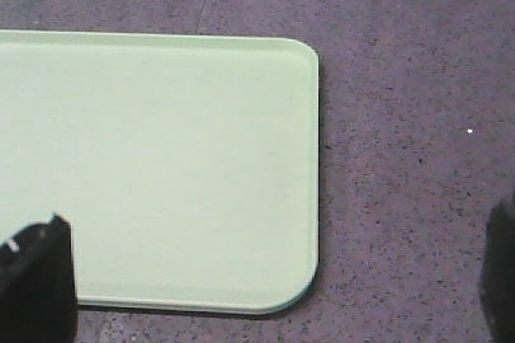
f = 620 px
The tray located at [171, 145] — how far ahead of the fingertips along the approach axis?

roughly 0.31 meters

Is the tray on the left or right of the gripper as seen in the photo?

left

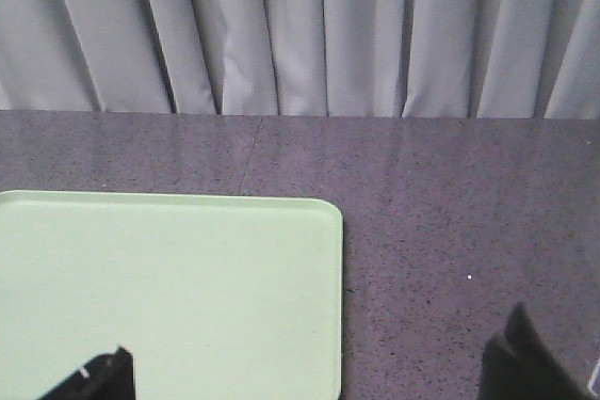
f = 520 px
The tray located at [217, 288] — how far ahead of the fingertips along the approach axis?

roughly 0.31 meters

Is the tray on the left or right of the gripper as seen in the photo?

left

